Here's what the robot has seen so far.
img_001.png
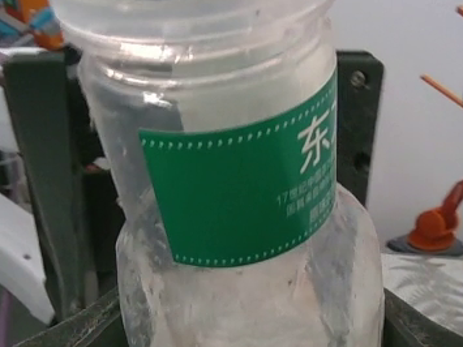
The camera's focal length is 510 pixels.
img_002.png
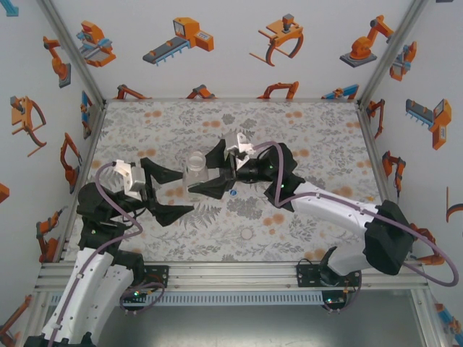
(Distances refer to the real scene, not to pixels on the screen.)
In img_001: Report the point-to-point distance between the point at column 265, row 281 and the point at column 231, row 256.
0.9 centimetres
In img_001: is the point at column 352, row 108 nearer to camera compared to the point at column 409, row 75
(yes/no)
yes
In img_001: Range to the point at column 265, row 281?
9.3 centimetres
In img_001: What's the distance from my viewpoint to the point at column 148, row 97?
7.8 centimetres
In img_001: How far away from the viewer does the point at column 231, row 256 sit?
9.0 centimetres
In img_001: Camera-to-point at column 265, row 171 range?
8.2 centimetres
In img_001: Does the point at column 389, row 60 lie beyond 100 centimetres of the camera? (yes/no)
no
